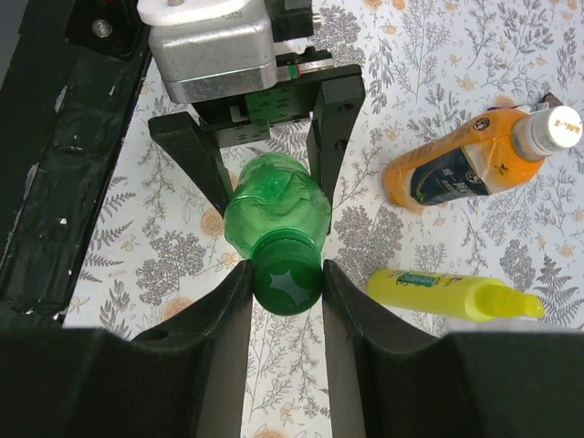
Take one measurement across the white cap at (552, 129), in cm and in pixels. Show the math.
Physical span: about 2.8 cm
Endpoints: (547, 110), (558, 150)
Span in the image = sqrt((558 - 547)^2 + (150 - 110)^2) = 41 px
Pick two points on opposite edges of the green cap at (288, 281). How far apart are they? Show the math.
Physical span: about 3.4 cm
Endpoints: (284, 230), (291, 314)
Span in the image = sqrt((291 - 284)^2 + (314 - 230)^2) = 84 px
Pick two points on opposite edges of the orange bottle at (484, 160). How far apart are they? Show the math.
Physical span: about 6.4 cm
Endpoints: (471, 120), (495, 192)
Span in the image = sqrt((495 - 471)^2 + (192 - 120)^2) = 76 px
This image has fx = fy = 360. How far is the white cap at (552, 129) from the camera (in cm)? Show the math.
Depth = focal length * physical span / span in the image = 360 * 2.8 / 41 = 24.6 cm
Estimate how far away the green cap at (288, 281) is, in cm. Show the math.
Depth = focal length * physical span / span in the image = 360 * 3.4 / 84 = 14.6 cm
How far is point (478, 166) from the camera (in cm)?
29.1
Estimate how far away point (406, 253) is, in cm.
44.4
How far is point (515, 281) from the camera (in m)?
0.476
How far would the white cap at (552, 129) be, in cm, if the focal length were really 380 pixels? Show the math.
Depth = focal length * physical span / span in the image = 380 * 2.8 / 41 = 26.0 cm
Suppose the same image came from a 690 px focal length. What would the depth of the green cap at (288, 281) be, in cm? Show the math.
Depth = focal length * physical span / span in the image = 690 * 3.4 / 84 = 27.9 cm
